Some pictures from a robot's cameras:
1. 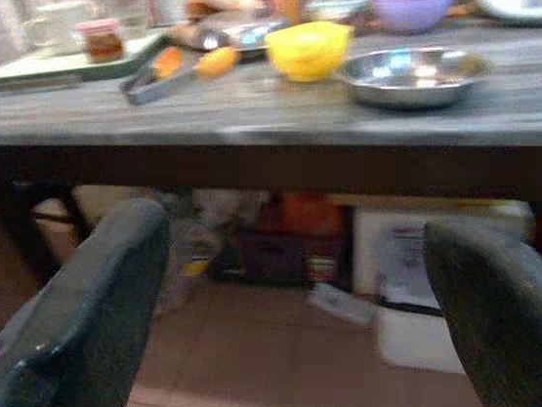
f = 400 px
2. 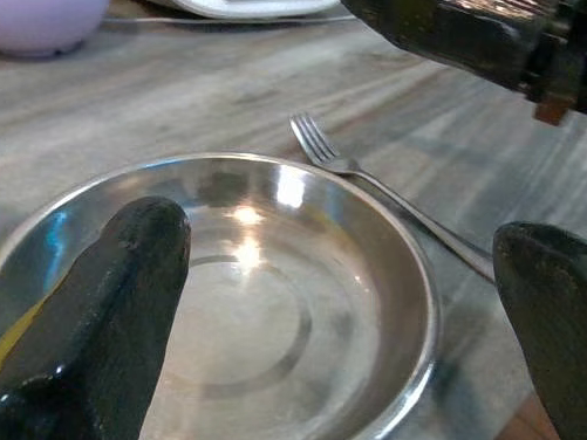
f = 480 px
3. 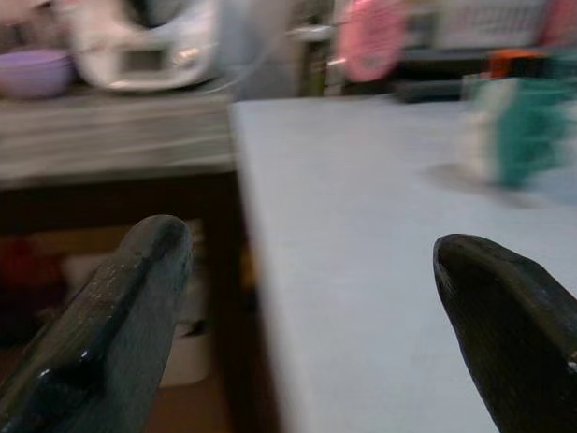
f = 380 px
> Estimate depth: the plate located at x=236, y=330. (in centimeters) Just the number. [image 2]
19.7
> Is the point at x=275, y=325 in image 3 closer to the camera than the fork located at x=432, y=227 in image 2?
yep
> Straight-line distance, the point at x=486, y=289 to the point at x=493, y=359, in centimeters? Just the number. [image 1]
1.3
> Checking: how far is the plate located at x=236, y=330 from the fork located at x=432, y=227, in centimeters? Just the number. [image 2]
12.4
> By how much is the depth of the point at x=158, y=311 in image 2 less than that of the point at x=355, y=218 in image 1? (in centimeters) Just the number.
91.8
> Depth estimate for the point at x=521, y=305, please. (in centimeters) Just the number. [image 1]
6.5
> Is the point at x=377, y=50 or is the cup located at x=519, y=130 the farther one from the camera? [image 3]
point at x=377, y=50
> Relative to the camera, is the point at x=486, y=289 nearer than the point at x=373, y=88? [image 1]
yep
